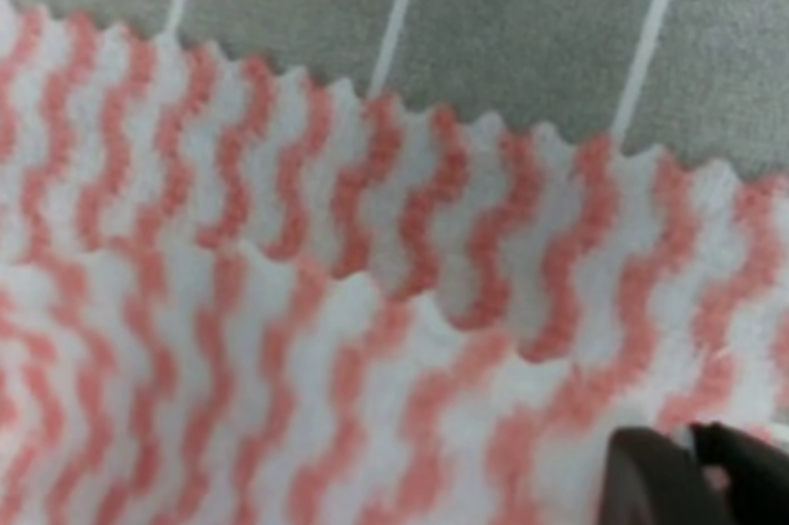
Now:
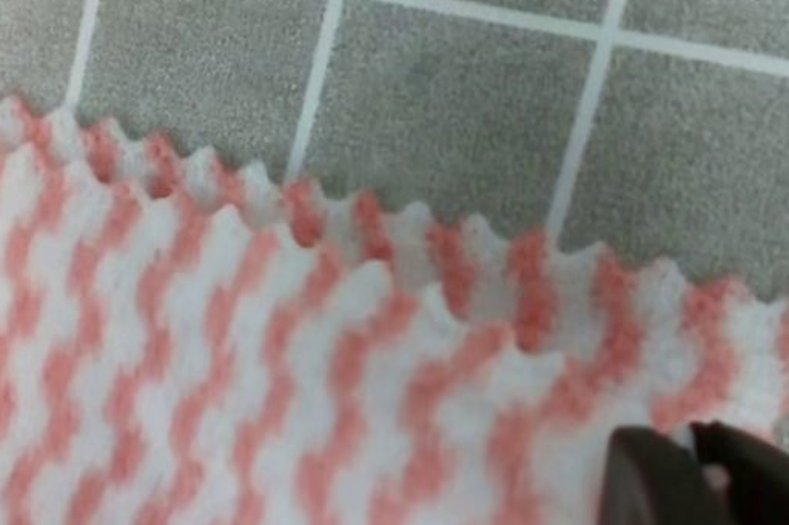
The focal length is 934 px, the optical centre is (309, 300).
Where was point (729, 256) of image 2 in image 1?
[777, 162]
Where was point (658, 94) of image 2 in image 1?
[717, 15]
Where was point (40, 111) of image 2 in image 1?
[146, 33]
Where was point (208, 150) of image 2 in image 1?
[300, 68]
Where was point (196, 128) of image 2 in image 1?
[288, 48]
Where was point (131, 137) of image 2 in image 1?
[229, 58]
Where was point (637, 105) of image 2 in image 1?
[697, 25]
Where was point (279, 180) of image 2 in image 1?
[364, 95]
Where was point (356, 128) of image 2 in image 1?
[437, 47]
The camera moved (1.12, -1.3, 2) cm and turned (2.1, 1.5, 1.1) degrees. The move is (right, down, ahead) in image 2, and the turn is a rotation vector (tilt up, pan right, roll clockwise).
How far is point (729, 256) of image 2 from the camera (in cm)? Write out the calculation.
Match in image 1: (777, 162)
Lens distortion: small
Corrected for the turn = (777, 162) rotated by (-2.1, -1.5, -1.1) degrees = (742, 190)
Disparity in y = 190 - 256 = -66 px
Pixels from centre = 190 - 300 = -110 px
Depth = (focal length * move down - pixels from centre * move ahead) / disparity = (934 * (-1.3) - (-110) * 2) / (-66) = (-1214.2 - (-220)) / (-66) = -994.2 / (-66) = 15.1 cm
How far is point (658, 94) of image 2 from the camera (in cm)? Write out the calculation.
Match in image 1: (717, 15)
Lens distortion: small
Corrected for the turn = (717, 15) rotated by (-2.1, -1.5, -1.1) degrees = (679, 48)
Disparity in y = 48 - 94 = -46 px
Pixels from centre = 48 - 300 = -252 px
Depth = (focal length * move down - pixels from centre * move ahead) / disparity = (934 * (-1.3) - (-252) * 2) / (-46) = (-1214.2 - (-504)) / (-46) = -710.2 / (-46) = 15.4 cm
